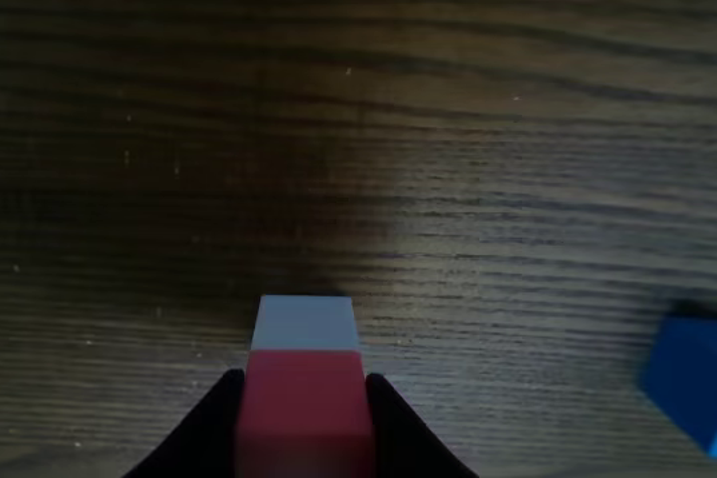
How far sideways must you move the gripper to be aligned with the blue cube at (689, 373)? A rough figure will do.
Right by 10 centimeters
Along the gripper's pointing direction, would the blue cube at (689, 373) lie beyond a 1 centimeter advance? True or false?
True
